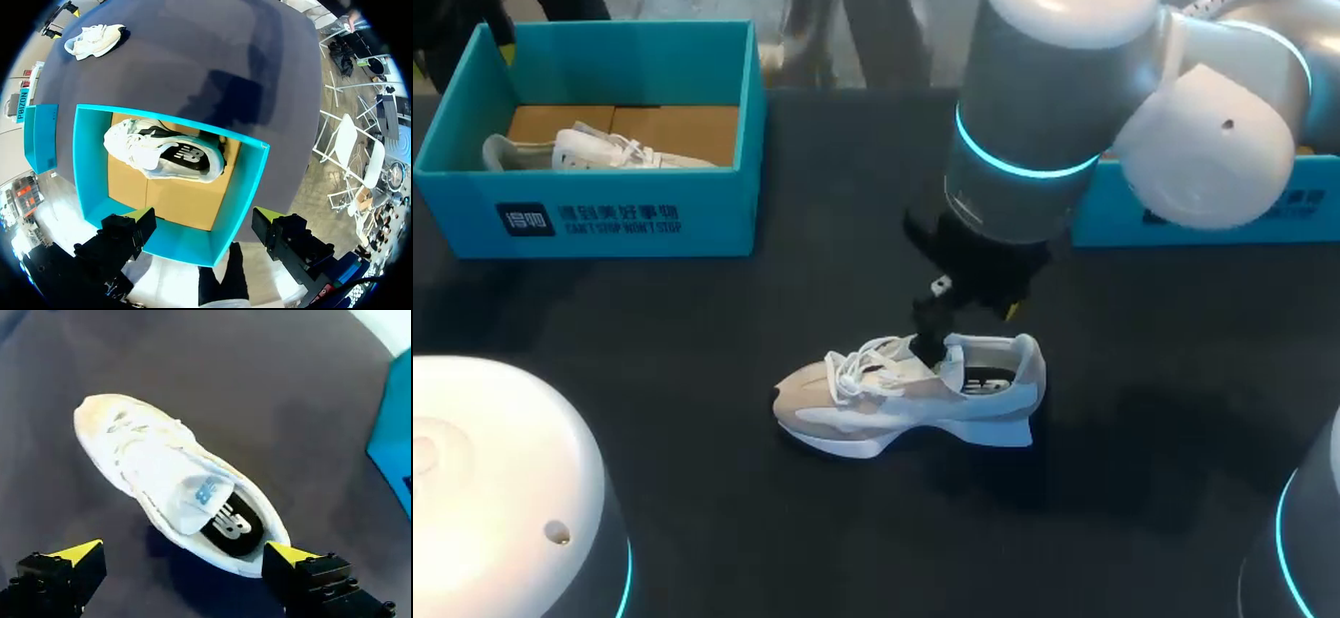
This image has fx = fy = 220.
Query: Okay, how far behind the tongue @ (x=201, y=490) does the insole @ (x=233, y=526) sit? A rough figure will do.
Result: The front-to-back separation from the tongue @ (x=201, y=490) back to the insole @ (x=233, y=526) is 5 cm.
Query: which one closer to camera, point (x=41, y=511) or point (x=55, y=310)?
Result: Comparing point (x=41, y=511) and point (x=55, y=310), the smaller distance from the camera belongs to point (x=41, y=511).
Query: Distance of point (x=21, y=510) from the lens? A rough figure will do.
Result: Point (x=21, y=510) sits 26 cm from the camera.
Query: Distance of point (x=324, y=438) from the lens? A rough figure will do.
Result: Relative to the camera, point (x=324, y=438) sits at a depth of 31 cm.
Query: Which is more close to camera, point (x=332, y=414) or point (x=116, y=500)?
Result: Between point (x=332, y=414) and point (x=116, y=500), the one more in the foreground is point (x=116, y=500).
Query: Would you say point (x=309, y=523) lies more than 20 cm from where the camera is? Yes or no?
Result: Yes.
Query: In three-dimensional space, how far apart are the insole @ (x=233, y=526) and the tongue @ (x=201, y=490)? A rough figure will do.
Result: The distance from the insole @ (x=233, y=526) to the tongue @ (x=201, y=490) is 8 cm.
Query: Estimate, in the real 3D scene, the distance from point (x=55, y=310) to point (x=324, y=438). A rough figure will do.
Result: A string stretched from point (x=55, y=310) to point (x=324, y=438) would measure 58 cm.
